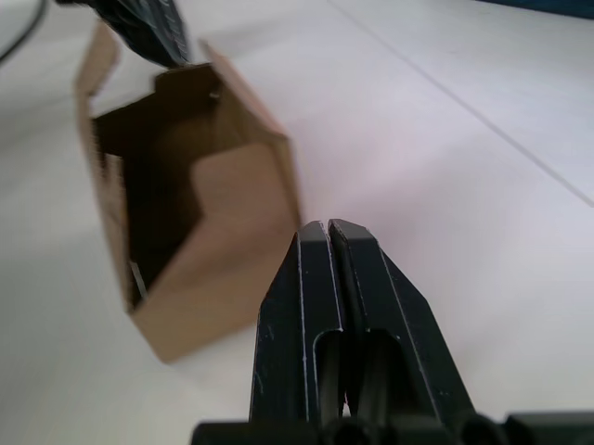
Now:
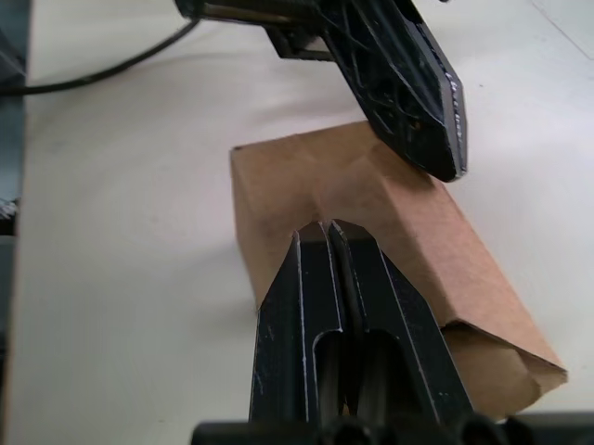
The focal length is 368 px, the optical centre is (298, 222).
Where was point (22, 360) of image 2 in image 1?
out of view
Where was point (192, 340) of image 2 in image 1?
[62, 311]
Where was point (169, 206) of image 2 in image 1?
[37, 216]
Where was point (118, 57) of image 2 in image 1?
out of view
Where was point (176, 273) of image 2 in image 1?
[46, 265]
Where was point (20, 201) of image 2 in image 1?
out of view
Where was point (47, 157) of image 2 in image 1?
out of view
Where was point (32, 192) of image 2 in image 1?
out of view
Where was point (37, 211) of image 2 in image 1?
out of view
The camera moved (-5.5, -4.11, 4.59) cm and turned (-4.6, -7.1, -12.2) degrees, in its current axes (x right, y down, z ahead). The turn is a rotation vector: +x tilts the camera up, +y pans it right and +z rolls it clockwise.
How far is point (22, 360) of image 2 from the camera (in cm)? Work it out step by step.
Match in image 1: out of view, so can't triangulate
Depth by eye ~ 13.8 cm
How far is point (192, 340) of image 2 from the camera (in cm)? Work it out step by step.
Match in image 1: (62, 311)
Lens distortion: small
With the camera's turn undone = (62, 311) rotated by (4.6, 7.1, 12.2) degrees = (115, 233)
Disparity in y = 233 - 340 = -107 px
Pixels from centre = 233 - 222 = 11 px
Depth = (focal length * move down - pixels from centre * move ahead) / disparity = (368 * (-4.11) - 11 * 4.59) / (-107) = (-1512.48 - 50.49) / (-107) = -1562.97 / (-107) = 14.6 cm
